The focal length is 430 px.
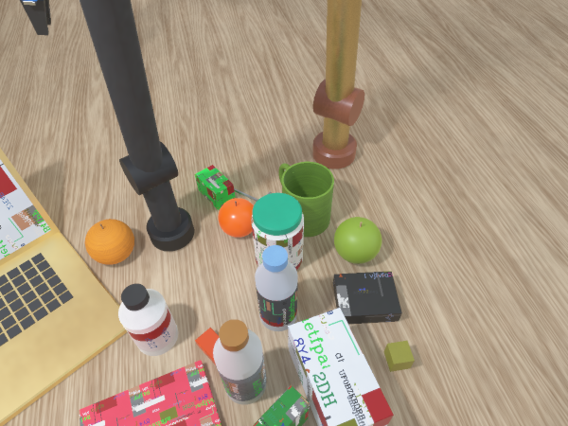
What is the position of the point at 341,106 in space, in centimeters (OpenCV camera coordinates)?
(9.5, -17.6, 70.8)

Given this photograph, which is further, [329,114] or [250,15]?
[250,15]

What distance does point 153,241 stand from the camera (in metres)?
0.68

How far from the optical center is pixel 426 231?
0.71 metres

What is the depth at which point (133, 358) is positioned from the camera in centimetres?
58.1

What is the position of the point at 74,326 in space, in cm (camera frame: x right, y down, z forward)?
(-29.2, 15.8, 60.0)

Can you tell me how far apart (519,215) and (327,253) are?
0.34m

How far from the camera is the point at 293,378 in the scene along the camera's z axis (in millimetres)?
559

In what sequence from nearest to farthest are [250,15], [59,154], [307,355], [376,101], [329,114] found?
[307,355] → [329,114] → [59,154] → [376,101] → [250,15]

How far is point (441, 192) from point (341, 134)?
0.21 meters

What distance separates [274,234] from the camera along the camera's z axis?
0.58 meters

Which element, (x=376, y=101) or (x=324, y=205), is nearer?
(x=324, y=205)

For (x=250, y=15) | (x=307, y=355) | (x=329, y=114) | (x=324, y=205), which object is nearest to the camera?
(x=307, y=355)

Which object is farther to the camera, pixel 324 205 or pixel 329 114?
pixel 329 114

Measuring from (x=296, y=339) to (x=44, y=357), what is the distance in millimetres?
341

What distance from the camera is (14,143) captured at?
2.865 ft

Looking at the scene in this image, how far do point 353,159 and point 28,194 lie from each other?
0.55 meters

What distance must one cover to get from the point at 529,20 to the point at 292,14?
2.128 feet

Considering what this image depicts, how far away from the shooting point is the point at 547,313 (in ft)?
2.00

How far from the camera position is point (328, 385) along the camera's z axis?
0.48m

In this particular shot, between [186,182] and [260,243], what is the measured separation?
263 millimetres

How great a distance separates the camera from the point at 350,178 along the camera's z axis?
0.79 metres

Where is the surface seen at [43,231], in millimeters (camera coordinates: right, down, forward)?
(-387, 30, 692)
